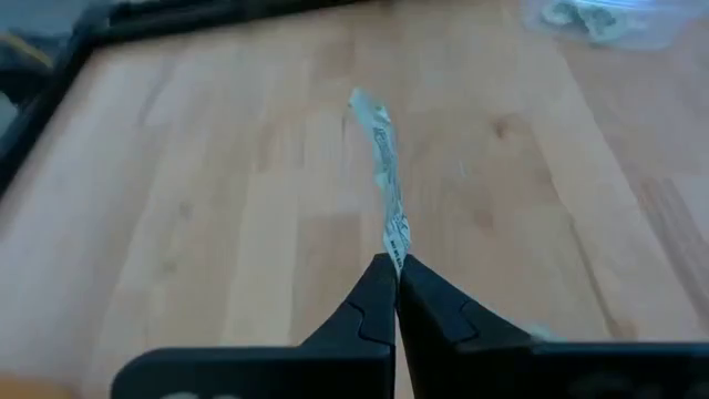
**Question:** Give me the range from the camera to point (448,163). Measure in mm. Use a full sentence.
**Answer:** Point (448,163) appears at a camera distance of 283 millimetres.

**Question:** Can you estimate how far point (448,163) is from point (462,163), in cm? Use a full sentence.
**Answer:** A string stretched from point (462,163) to point (448,163) would measure 1.1 centimetres.

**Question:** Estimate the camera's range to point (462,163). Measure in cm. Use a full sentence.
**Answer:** The distance between the lens and point (462,163) is 28.1 centimetres.

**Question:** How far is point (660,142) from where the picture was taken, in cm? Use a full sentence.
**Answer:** From the viewpoint of this photo, point (660,142) is 26.2 centimetres away.

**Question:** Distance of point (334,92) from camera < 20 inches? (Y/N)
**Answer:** Y

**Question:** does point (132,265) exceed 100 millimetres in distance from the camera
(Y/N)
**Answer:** Y

